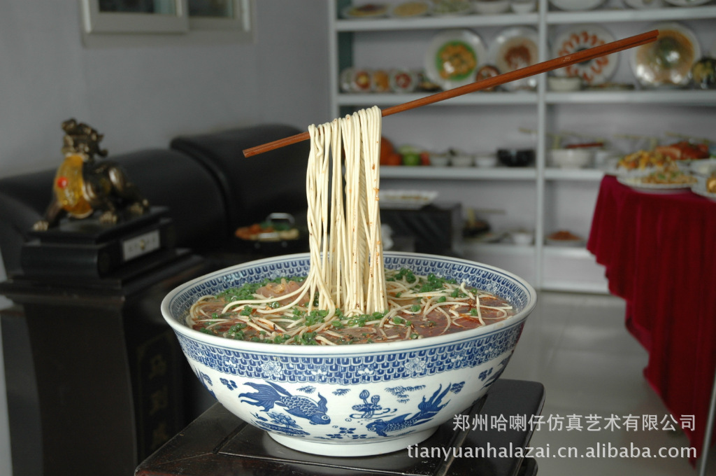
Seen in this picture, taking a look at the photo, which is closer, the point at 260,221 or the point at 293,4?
the point at 260,221

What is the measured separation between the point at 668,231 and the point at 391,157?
2.42 m

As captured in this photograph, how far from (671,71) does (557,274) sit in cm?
136

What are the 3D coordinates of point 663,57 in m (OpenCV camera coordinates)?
(1.76, -1.04, 3.91)

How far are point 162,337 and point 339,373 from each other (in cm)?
114

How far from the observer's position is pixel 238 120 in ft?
11.1

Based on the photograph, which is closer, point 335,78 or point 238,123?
point 238,123

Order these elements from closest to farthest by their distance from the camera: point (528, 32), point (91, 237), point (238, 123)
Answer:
point (91, 237)
point (238, 123)
point (528, 32)

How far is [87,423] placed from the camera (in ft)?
5.36

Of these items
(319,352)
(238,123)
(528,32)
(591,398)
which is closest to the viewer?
(319,352)

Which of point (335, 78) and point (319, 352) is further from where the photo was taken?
point (335, 78)

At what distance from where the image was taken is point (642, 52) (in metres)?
3.96

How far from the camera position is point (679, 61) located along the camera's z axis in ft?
12.7

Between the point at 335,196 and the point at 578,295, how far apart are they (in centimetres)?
340

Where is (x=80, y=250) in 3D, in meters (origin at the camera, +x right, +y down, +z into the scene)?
(-0.64, 0.03, 1.57)

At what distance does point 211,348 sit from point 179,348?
3.76 ft

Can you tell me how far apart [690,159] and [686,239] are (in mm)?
1359

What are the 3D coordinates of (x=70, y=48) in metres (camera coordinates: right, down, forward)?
(-0.94, -0.62, 2.23)

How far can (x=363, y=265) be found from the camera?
0.90m

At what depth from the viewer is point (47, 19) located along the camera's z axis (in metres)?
2.12

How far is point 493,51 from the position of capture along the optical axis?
4.29 meters

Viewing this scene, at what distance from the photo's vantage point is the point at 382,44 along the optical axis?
4.58 metres

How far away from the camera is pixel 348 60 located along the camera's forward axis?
4.57 meters
